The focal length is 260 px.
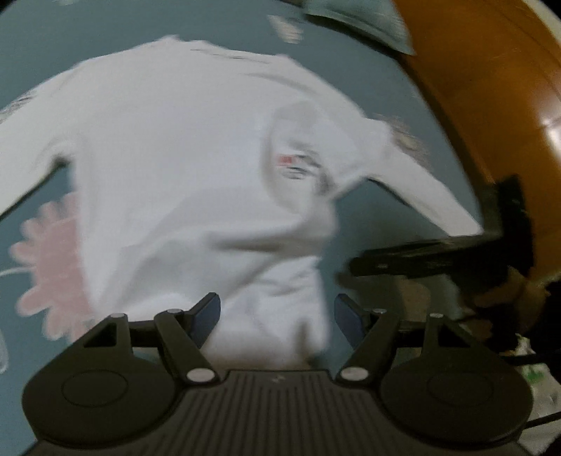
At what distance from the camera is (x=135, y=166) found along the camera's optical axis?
0.694 ft

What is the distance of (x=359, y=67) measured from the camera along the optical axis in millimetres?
538

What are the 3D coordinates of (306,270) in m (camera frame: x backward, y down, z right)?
(-0.258, 0.033, 0.029)

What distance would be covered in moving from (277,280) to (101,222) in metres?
0.166

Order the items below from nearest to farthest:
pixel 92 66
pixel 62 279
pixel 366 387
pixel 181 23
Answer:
pixel 366 387 < pixel 62 279 < pixel 92 66 < pixel 181 23

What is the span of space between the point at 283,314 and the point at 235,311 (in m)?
0.045

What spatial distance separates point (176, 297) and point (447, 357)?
0.621ft

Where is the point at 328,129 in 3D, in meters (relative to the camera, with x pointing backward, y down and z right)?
(-0.358, -0.158, 0.075)

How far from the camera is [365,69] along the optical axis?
1.802ft

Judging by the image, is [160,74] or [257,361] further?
[160,74]

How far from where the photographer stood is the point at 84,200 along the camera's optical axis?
0.590ft

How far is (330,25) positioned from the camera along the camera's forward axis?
59.8 centimetres

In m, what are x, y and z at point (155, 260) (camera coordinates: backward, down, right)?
(-0.196, 0.019, -0.099)

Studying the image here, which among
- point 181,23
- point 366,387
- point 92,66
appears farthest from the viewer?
point 181,23

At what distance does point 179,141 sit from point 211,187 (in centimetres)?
6.2

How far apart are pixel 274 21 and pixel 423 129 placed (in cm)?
47.0

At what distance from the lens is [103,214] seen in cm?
18.6

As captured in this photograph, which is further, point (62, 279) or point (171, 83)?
point (171, 83)

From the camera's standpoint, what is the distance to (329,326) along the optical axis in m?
0.250

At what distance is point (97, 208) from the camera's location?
0.185 metres

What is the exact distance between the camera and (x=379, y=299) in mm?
294

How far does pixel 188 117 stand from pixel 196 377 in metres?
0.269

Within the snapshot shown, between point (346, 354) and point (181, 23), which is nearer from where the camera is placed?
point (346, 354)
